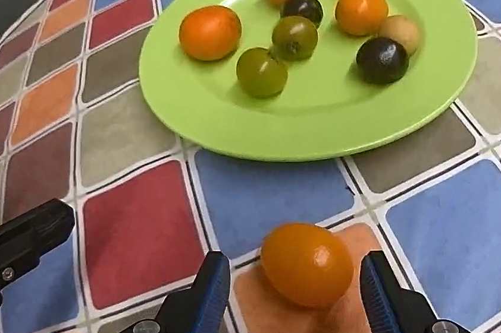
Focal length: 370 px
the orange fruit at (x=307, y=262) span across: 38 millimeters
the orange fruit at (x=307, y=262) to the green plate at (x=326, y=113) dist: 85 millimeters
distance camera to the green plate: 189 millimeters
